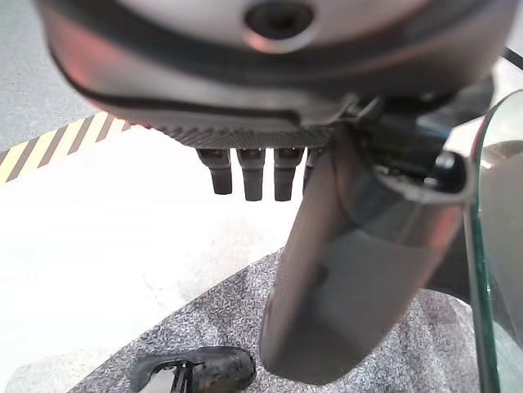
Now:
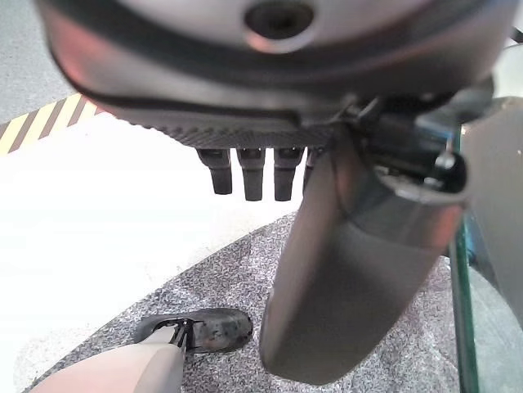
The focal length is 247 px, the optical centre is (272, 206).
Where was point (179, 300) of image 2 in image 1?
[178, 338]
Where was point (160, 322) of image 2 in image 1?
[158, 365]
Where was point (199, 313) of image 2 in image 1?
[199, 354]
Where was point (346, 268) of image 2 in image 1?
on the gripper
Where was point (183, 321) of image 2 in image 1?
[182, 363]
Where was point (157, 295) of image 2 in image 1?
[155, 332]
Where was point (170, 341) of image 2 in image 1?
[170, 390]
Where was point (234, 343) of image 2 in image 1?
[235, 386]
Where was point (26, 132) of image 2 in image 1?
[25, 160]
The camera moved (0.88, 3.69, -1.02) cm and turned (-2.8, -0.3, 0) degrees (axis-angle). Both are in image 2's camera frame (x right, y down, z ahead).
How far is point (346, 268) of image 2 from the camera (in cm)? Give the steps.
Match in image 1: it moves with the camera, so can't triangulate
Depth by eye ≈ 6.9 cm
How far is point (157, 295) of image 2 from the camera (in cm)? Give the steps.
Match in image 1: (155, 332)
Lens distortion: small
With the camera's turn undone = (155, 332) rotated by (2.8, 0.3, 0) degrees = (159, 317)
Disparity in y = 317 - 295 = 22 px
Pixels from centre = 317 - 206 = 111 px
Depth = (focal length · move down - pixels from centre · move ahead) / disparity = (247 · 3.69 - 111 · (-1.02)) / 22 = (911.43 - (-113.22)) / 22 = 1024.65 / 22 = 46.6 cm
